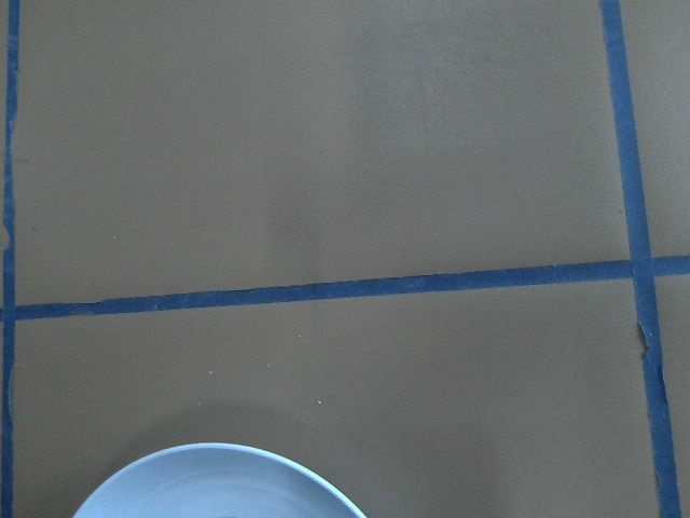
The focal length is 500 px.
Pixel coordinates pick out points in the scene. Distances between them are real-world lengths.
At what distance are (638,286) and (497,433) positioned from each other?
0.359 ft

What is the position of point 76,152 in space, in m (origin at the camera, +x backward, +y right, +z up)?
(-0.341, -0.185, 0.072)

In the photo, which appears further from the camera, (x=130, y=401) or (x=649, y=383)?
(x=130, y=401)

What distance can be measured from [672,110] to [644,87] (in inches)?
0.76

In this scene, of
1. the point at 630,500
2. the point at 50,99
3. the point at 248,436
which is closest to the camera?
the point at 630,500

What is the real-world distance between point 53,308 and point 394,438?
239 millimetres

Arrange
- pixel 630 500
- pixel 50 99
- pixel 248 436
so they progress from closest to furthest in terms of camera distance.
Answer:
pixel 630 500
pixel 248 436
pixel 50 99

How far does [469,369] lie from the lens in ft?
0.916

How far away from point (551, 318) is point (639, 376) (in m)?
0.053

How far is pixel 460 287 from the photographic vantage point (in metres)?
0.284

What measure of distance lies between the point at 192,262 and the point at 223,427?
0.104 meters

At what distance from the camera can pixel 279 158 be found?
312mm

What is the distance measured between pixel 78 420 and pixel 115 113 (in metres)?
0.204

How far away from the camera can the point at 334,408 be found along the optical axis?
29.2 cm

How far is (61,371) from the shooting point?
32.9cm

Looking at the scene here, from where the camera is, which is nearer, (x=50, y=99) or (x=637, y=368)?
(x=637, y=368)

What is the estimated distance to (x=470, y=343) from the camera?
0.920 ft

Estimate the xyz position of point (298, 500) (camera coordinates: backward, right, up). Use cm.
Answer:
(-28.1, -2.7, -13.7)

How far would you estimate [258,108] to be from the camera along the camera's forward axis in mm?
318

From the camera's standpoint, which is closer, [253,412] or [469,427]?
[469,427]

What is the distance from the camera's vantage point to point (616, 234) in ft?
0.888

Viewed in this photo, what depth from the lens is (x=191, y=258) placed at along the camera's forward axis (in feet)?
1.042

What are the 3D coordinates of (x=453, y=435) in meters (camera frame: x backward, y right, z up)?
(-0.278, 0.060, -0.099)
